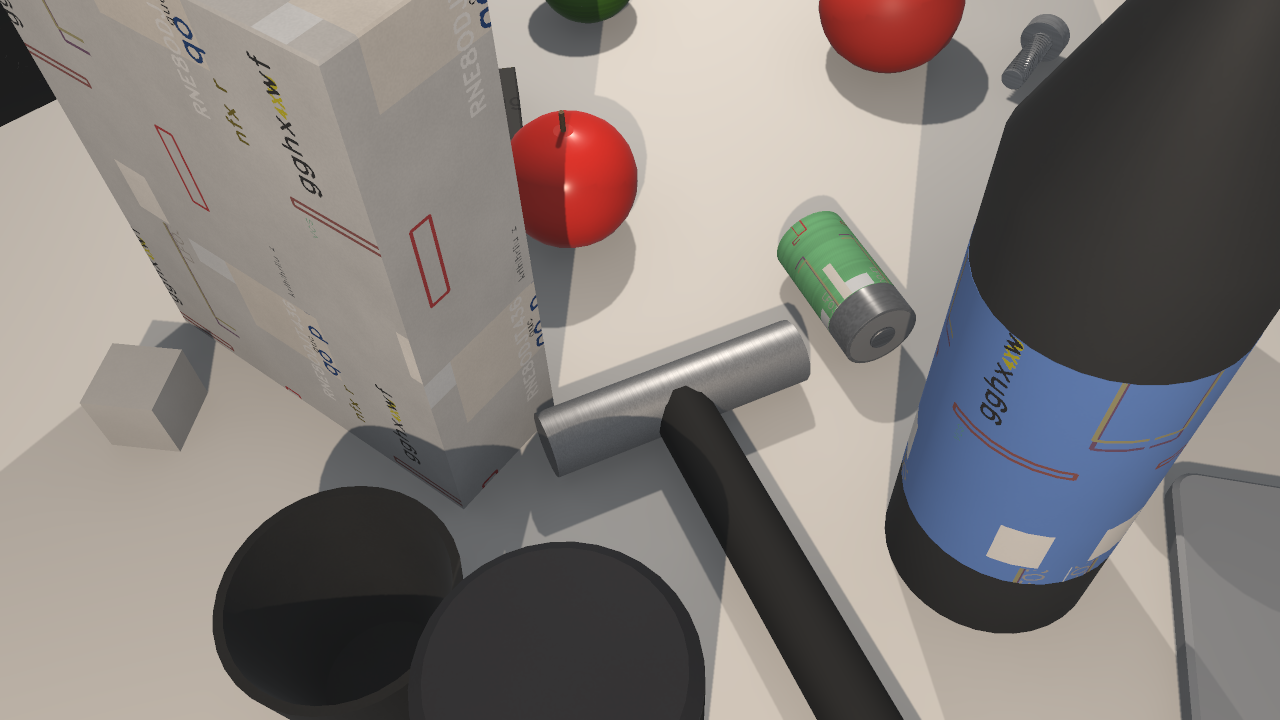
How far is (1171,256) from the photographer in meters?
0.230

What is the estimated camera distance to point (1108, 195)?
0.759ft

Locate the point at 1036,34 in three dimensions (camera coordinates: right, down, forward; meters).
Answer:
(0.208, -0.171, 0.562)

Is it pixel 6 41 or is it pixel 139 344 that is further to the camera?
pixel 6 41

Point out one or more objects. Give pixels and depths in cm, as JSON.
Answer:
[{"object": "block", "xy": [145, 397], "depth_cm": 41.8}, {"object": "battery", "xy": [845, 287], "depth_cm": 43.9}]

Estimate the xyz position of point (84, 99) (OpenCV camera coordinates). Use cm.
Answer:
(-18.9, -8.9, 36.4)

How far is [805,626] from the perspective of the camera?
1.172ft

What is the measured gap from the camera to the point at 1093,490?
0.985ft

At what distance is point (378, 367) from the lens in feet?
1.200

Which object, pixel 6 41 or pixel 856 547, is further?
pixel 6 41

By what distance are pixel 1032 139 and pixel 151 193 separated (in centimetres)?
30.2

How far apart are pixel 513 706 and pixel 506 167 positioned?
0.531 ft

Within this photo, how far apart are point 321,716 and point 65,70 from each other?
0.750 feet

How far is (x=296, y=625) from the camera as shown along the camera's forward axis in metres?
0.353

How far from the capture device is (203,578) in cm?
40.3

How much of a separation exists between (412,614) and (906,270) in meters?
0.262

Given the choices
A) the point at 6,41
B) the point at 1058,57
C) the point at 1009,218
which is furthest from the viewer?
the point at 6,41

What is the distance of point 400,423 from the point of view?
0.392m
